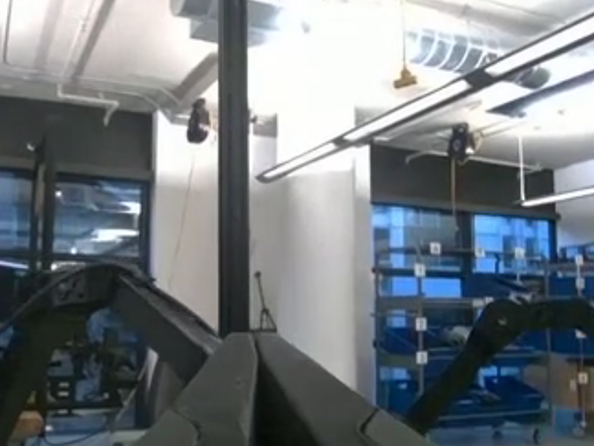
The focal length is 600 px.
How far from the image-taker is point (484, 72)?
3.125 m

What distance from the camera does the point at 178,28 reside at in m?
3.747

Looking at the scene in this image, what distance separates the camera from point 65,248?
14.310 feet

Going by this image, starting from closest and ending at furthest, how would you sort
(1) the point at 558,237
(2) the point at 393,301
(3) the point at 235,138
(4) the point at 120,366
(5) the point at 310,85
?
1. (3) the point at 235,138
2. (4) the point at 120,366
3. (5) the point at 310,85
4. (2) the point at 393,301
5. (1) the point at 558,237

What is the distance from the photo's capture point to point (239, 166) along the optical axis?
858 millimetres

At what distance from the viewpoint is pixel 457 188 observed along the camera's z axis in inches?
221.73

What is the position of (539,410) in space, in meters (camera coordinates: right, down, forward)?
(2.065, 1.617, 5.362)

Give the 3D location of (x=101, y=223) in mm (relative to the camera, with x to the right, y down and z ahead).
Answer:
(-1526, -3, 4497)

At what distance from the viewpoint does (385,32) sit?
350.6cm

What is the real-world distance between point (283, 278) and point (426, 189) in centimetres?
164.2

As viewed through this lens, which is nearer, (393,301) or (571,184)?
(393,301)

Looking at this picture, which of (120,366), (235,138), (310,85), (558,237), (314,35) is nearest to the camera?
(235,138)

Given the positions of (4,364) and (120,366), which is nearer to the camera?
(4,364)

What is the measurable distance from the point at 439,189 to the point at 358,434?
5631 millimetres

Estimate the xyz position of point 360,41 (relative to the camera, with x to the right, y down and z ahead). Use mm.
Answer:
(350, -1044, 3585)

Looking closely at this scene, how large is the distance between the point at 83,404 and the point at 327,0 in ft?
7.932

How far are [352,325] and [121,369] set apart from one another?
263.8cm

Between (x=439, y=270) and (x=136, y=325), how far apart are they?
4.973 meters

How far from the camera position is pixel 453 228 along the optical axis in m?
5.507

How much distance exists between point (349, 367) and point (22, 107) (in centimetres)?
311.2

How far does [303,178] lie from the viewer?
475.2 cm

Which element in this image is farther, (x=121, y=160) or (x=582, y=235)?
(x=582, y=235)

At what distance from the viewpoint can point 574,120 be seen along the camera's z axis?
525.9 cm
